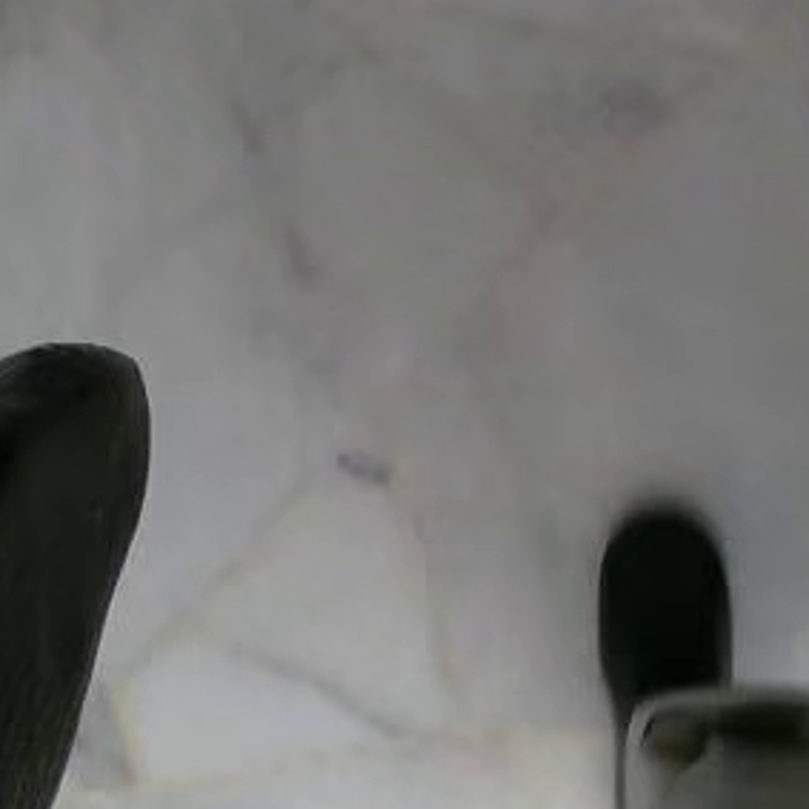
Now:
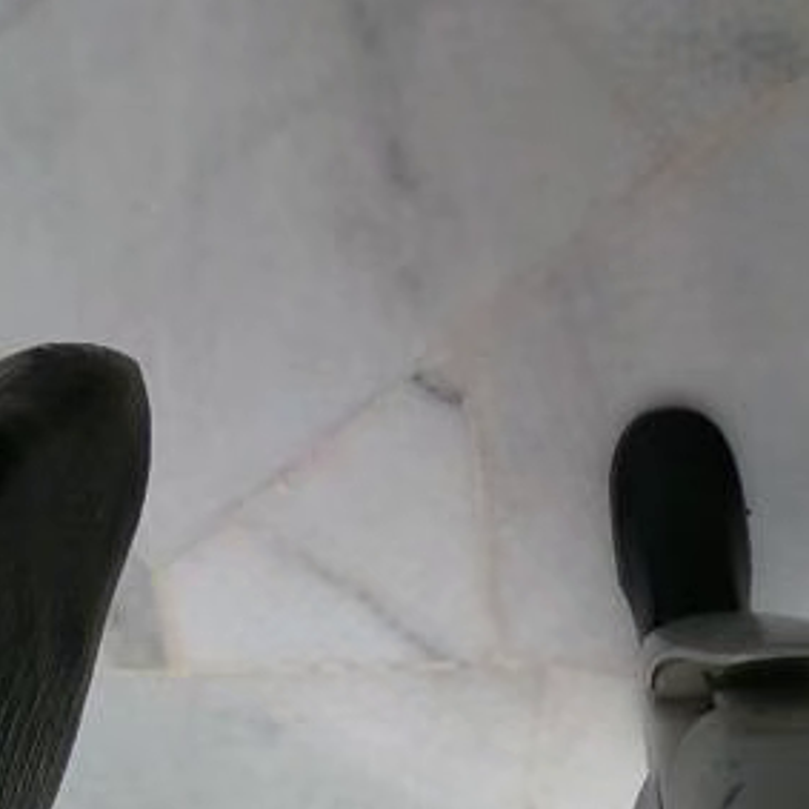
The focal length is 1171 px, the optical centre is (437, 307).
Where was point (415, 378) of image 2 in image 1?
[341, 462]
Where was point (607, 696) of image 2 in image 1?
[570, 754]
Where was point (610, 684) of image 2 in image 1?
[571, 742]
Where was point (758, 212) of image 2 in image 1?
[645, 257]
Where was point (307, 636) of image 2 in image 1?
[268, 731]
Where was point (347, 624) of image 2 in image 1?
[306, 714]
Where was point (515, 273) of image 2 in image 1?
[422, 346]
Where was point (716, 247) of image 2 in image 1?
[609, 295]
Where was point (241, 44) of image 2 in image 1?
[133, 164]
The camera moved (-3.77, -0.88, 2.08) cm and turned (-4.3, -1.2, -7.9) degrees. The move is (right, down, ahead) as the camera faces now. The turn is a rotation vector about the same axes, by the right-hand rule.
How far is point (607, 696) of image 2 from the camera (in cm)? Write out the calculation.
Same point in image 1: (570, 754)
Lens distortion: small
Corrected for the turn = (570, 754) rotated by (4.3, 1.2, 7.9) degrees = (536, 672)
Parallax in x = 536 - 607 = -71 px
Pixels from centre = 536 - 437 = 99 px
Depth = (focal length * move right - pixels from centre * move ahead) / parallax = (1171 * (-3.77) - 99 * 2.08) / (-71) = (-4414.67 - 205.92) / (-71) = -4620.59 / (-71) = 65.1 cm
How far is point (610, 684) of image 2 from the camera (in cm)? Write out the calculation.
Same point in image 1: (571, 742)
Lens distortion: small
Corrected for the turn = (571, 742) rotated by (4.3, 1.2, 7.9) degrees = (538, 661)
Parallax in x = 538 - 610 = -72 px
Pixels from centre = 538 - 437 = 101 px
Depth = (focal length * move right - pixels from centre * move ahead) / parallax = (1171 * (-3.77) - 101 * 2.08) / (-72) = (-4414.67 - 210.08) / (-72) = -4624.75 / (-72) = 64.2 cm
